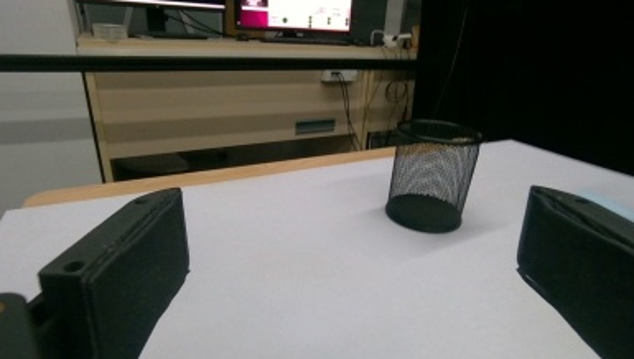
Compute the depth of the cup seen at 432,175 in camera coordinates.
roughly 13.5 inches
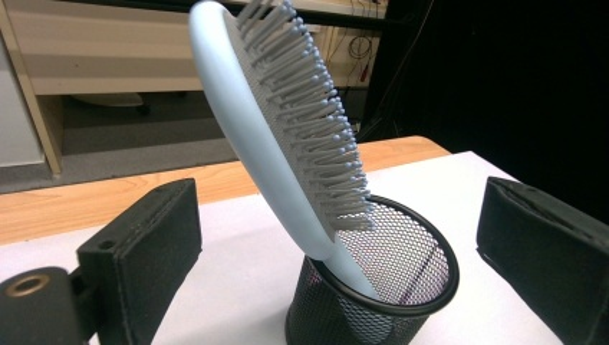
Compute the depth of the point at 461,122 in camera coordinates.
roughly 53.6 inches
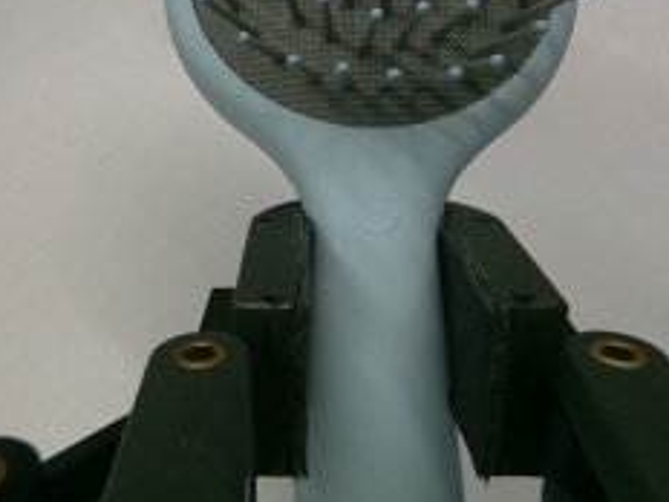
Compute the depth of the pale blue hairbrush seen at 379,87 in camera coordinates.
roughly 3.7 inches
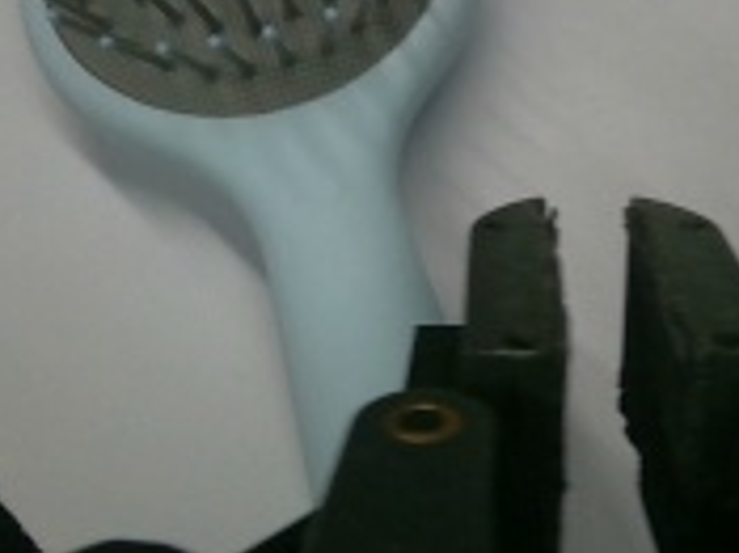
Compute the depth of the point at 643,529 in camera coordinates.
roughly 5.5 inches
